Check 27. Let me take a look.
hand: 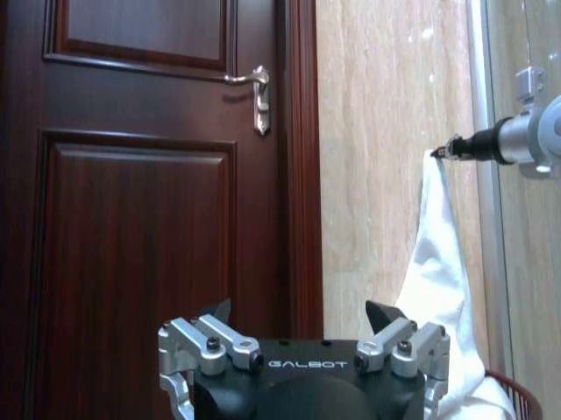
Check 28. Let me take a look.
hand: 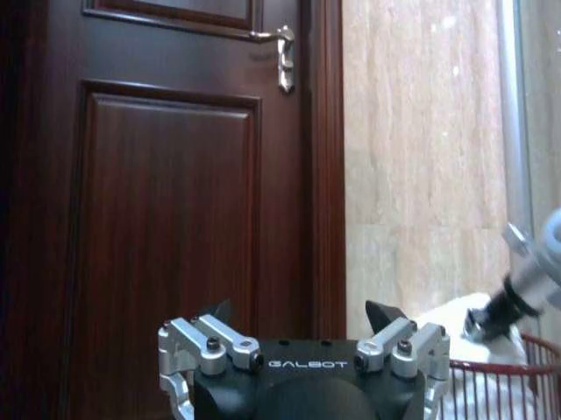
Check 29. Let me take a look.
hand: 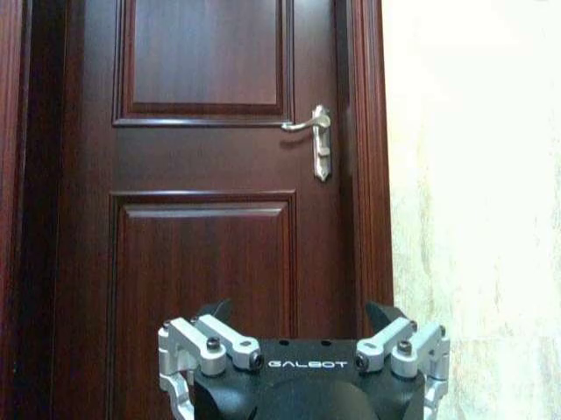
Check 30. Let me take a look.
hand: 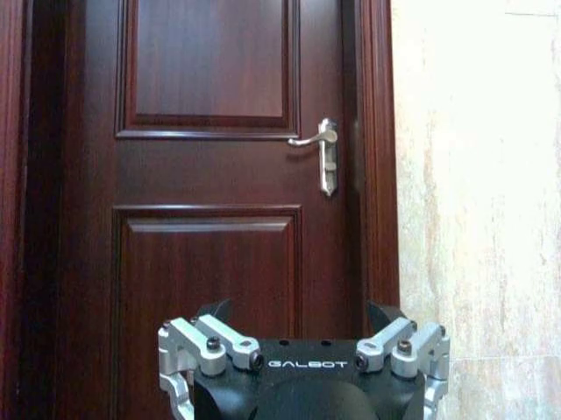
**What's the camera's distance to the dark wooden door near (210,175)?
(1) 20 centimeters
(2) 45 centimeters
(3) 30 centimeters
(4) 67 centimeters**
(4)

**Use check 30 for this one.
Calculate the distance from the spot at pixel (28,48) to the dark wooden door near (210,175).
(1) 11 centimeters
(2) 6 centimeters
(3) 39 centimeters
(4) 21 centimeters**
(3)

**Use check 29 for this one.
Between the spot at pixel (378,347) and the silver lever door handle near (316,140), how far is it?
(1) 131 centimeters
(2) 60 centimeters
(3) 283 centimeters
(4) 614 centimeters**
(2)

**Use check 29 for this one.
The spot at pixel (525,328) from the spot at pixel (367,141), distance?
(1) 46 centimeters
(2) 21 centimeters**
(1)

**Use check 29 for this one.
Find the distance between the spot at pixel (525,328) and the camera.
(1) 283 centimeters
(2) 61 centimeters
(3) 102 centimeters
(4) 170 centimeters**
(2)

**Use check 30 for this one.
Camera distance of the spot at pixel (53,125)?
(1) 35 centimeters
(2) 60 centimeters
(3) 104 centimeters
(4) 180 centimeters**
(2)

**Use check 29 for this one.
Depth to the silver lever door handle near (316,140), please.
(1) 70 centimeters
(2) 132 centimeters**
(1)

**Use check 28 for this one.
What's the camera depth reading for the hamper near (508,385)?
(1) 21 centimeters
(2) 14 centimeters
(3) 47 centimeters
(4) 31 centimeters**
(3)

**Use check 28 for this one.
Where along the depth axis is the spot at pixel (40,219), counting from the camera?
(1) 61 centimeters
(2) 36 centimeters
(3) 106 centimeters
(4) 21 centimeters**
(1)

